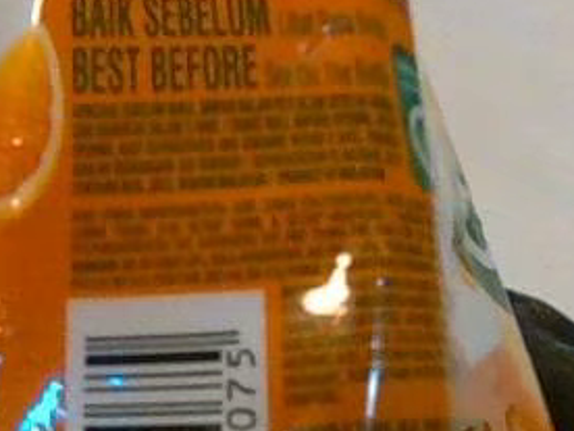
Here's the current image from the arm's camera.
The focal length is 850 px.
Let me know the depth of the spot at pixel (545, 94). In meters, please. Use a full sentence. The spot at pixel (545, 94) has a depth from the camera of 0.208 m.
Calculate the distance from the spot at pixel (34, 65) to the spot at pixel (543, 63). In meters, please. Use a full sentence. The estimated distance from the spot at pixel (543, 63) to the spot at pixel (34, 65) is 0.175 m.
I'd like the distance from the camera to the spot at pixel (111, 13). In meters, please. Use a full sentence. Measured from the camera, the spot at pixel (111, 13) is 0.060 m away.
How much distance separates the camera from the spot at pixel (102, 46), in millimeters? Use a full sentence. The estimated depth of the spot at pixel (102, 46) from the camera is 60 mm.
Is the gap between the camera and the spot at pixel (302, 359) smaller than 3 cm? Nope.
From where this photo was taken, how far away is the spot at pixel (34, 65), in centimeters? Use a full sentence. The camera is separated from the spot at pixel (34, 65) by 5.9 cm.
